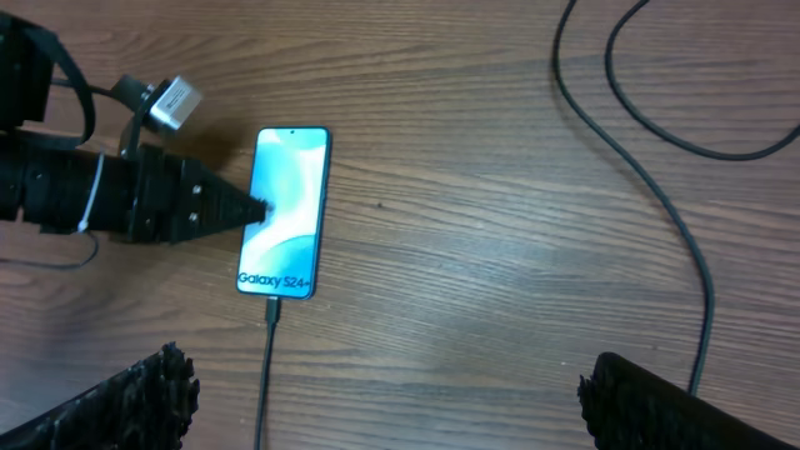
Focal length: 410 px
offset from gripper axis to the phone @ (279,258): left: 10.7 centimeters, down: 10.9 centimeters
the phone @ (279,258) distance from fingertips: 28.9 centimeters
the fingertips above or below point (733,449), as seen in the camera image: above
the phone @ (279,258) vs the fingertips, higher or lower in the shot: higher
